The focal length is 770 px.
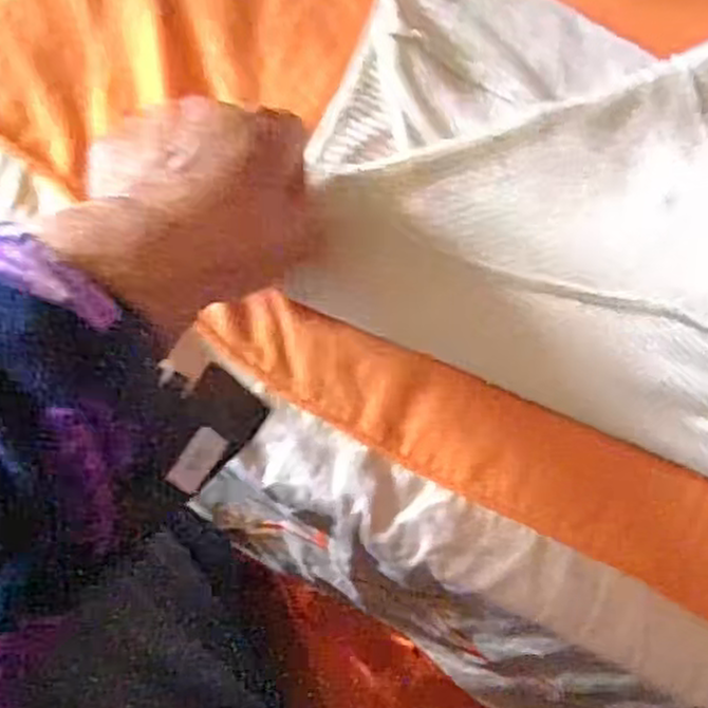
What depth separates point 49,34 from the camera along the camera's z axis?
17.27 inches

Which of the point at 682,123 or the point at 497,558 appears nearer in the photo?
the point at 497,558

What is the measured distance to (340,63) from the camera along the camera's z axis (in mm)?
433

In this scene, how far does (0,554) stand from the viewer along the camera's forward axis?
23.5 centimetres

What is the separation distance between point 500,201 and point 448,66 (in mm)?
71

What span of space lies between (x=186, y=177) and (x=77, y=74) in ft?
0.502

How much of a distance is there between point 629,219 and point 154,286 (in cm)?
23.4

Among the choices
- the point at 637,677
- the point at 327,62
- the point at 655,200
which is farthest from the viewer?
the point at 327,62

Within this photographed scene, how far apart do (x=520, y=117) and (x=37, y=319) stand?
261mm

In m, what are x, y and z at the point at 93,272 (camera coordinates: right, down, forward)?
(-0.078, -0.020, 0.269)

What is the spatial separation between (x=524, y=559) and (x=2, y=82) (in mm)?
332

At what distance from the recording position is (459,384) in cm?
37.6

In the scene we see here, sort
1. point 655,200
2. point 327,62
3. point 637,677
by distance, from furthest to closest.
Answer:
point 327,62 > point 655,200 > point 637,677

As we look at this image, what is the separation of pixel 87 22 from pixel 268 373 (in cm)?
18.9

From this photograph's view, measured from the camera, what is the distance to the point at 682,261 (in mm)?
384

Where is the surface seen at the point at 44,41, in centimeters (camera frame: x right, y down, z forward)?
(-13.9, -13.6, 43.8)

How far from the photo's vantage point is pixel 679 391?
1.213ft

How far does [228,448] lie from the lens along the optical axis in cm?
30.1

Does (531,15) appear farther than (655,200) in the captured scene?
Yes

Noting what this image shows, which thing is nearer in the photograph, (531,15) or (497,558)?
(497,558)

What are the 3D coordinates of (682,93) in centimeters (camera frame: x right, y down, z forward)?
(16.9, -12.5, 41.2)

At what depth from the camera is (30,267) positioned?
25.8 centimetres

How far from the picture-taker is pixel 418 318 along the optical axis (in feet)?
1.296
